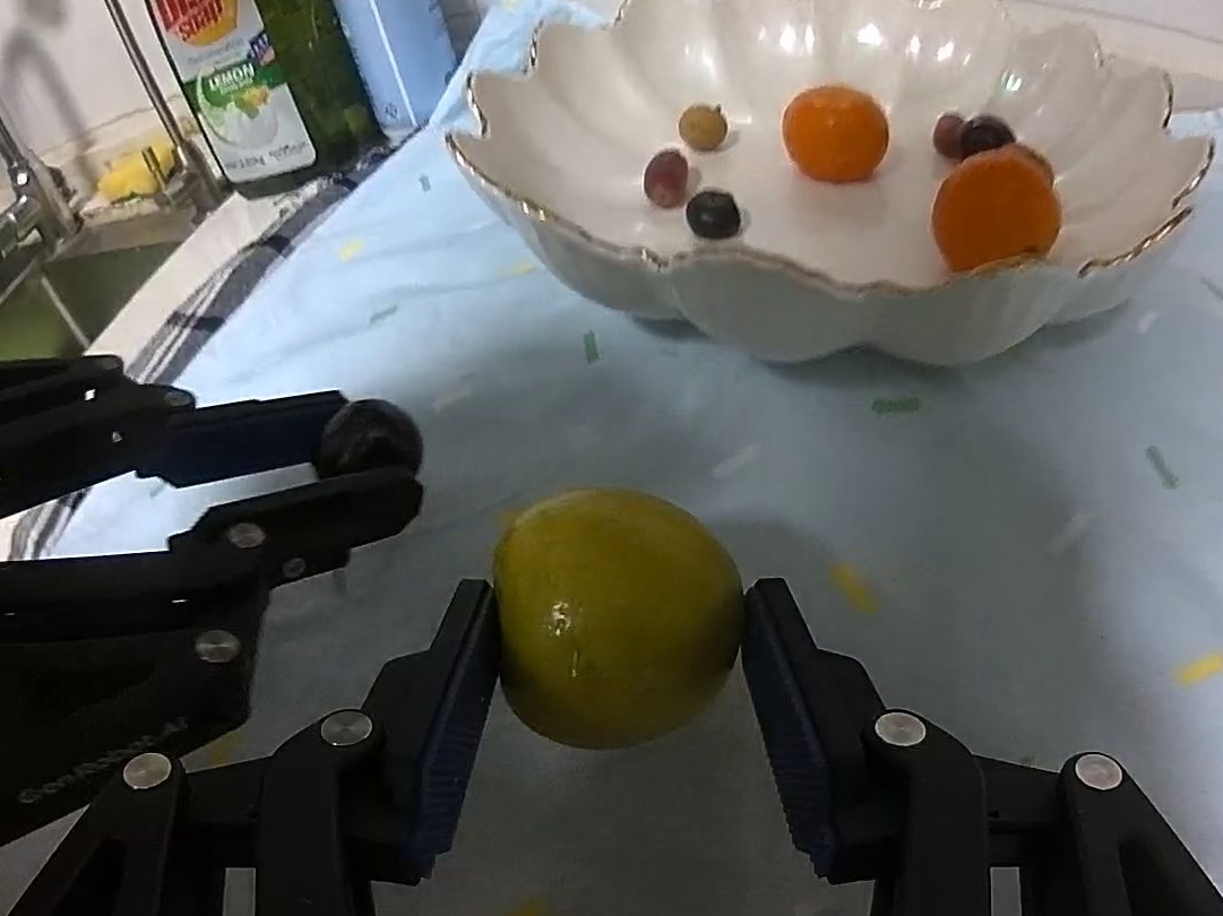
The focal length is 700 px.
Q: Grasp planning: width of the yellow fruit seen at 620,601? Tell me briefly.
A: Measured across, the yellow fruit seen at 620,601 comes to 4.0 centimetres.
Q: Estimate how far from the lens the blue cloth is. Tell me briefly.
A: The distance from the camera to the blue cloth is 14.5 centimetres.
